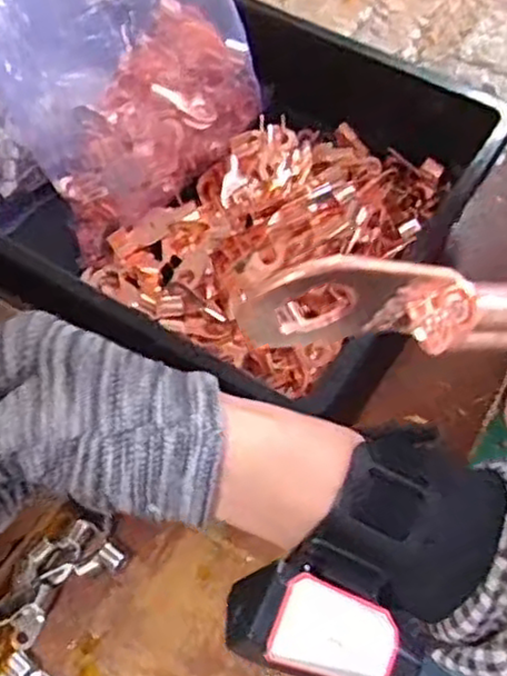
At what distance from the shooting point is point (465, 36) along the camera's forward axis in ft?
1.92

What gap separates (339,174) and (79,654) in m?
0.32

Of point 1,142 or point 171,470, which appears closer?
point 171,470

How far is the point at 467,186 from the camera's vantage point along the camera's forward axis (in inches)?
17.13

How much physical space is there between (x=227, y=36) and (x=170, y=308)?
17.1 cm

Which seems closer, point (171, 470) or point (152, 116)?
point (171, 470)

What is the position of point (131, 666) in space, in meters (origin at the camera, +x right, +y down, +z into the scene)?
(-0.058, 0.157, 0.340)

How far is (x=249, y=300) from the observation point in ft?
1.42

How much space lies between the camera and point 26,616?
0.35 m

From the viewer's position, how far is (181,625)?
34.9 centimetres

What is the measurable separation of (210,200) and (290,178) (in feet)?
0.17

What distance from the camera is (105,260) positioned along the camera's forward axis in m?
0.46

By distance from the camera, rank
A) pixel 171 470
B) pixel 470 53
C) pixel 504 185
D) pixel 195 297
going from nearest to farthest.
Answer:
pixel 171 470 < pixel 195 297 < pixel 504 185 < pixel 470 53

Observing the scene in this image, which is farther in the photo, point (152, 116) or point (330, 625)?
point (152, 116)

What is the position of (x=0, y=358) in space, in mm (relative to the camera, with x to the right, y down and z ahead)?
(-88, 7, 256)

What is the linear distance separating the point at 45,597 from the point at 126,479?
14.7cm

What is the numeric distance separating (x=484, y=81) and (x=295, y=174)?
17.3cm

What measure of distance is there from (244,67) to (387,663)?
1.189 feet

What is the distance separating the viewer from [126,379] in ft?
0.81

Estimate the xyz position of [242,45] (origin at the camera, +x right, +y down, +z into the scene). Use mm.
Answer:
(-7, -175, 473)

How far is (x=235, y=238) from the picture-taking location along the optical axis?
0.45 m

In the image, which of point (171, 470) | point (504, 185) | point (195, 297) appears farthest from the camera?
point (504, 185)

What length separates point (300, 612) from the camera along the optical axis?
0.805ft
